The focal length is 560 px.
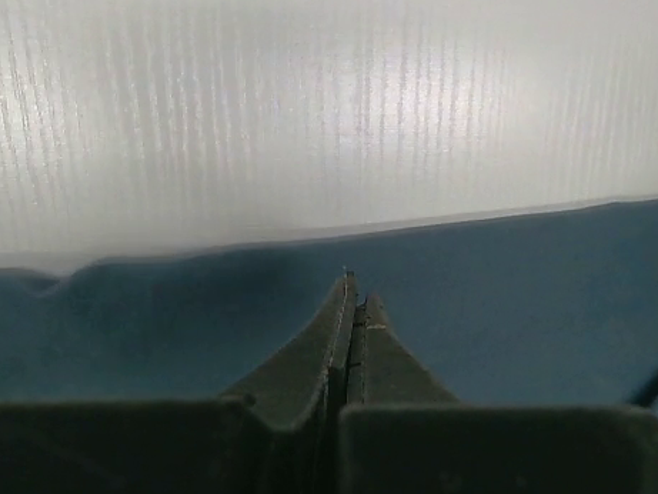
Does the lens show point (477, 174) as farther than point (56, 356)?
Yes

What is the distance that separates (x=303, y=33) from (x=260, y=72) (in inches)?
0.68

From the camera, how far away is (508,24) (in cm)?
18.2

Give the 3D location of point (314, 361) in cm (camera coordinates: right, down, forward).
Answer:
(-0.2, 1.9, 9.6)

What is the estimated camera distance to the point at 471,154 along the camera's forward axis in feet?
0.62

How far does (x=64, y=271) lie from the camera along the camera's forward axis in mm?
161

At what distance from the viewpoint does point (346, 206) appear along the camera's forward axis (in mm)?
180

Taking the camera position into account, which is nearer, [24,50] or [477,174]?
[24,50]

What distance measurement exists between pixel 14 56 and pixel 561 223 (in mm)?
180

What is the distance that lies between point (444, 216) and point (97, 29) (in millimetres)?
118

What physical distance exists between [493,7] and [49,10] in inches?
5.14

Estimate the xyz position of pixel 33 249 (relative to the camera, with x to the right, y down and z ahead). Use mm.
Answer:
(-79, 0, 158)

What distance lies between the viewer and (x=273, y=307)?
17.5 cm

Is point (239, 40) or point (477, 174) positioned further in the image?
point (477, 174)

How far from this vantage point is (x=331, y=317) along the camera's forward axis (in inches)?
4.77

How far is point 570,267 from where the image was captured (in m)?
0.21

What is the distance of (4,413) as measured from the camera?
3.6 cm

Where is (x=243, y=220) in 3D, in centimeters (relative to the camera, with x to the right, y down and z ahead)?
(-2.5, -0.8, 17.2)

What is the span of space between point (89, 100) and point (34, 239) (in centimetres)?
4.0

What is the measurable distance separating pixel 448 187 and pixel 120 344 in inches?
4.48

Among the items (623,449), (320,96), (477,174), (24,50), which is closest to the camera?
(623,449)

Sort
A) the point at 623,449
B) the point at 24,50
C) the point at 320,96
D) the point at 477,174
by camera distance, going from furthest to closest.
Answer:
the point at 477,174, the point at 320,96, the point at 24,50, the point at 623,449

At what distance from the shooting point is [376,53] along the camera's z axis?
6.75 inches
